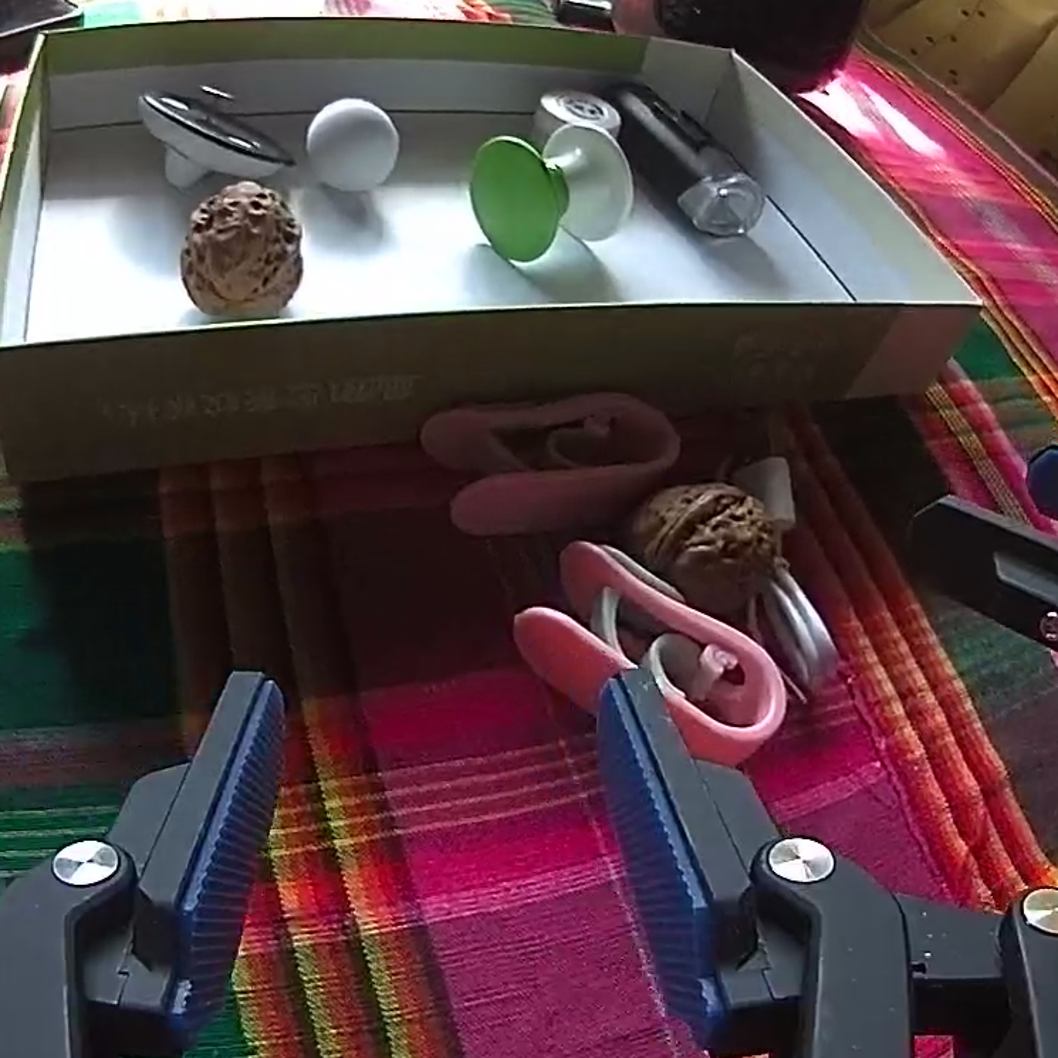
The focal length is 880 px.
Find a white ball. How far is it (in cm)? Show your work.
Position in the image: (354, 144)
Endpoints: (307, 144), (398, 144)
Apparent span = 398 − 307 = 91 px
Actual span ≈ 2.5 cm
Depth = focal length × actual span ÷ apparent span = 880 × 2.5 ÷ 91 = 24.2 cm
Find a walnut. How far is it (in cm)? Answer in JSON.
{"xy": [243, 239], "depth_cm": 17.7}
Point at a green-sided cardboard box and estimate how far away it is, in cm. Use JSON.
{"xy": [101, 368], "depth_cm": 14.1}
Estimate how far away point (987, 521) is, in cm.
13.8
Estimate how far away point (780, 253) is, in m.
0.259
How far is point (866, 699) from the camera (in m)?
0.160
